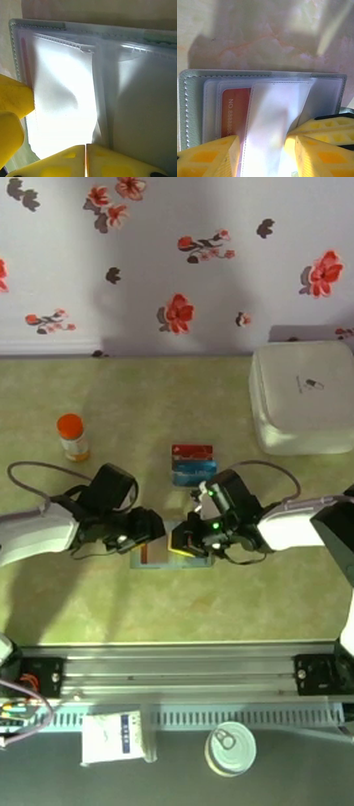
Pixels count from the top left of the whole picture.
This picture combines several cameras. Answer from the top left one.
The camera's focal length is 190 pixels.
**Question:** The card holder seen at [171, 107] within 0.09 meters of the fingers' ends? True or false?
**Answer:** true

